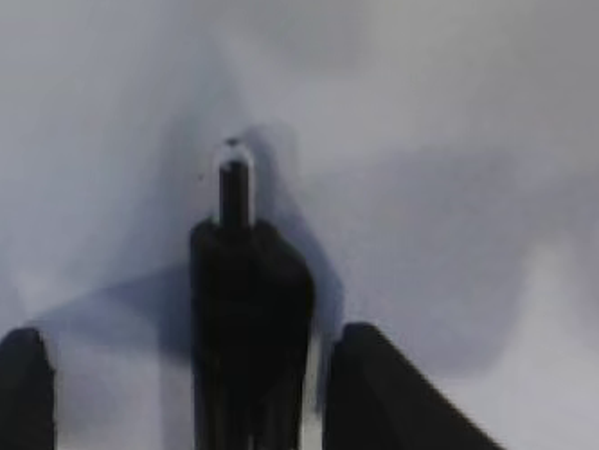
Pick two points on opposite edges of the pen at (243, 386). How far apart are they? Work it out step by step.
True size ~ 1.4 cm
Edges: (195, 388), (303, 385)
Apparent size = sqrt((303 - 195)**2 + (388 - 385)**2) = 108 px
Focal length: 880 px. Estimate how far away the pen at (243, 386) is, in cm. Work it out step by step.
Depth = focal length * true size / apparent size = 880 * 1.4 / 108 = 11.4 cm
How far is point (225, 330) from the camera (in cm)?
11.1
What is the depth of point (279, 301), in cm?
11.1
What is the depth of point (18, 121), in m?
0.110
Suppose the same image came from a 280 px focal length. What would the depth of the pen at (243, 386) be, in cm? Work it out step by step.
Depth = focal length * true size / apparent size = 280 * 1.4 / 108 = 3.6 cm
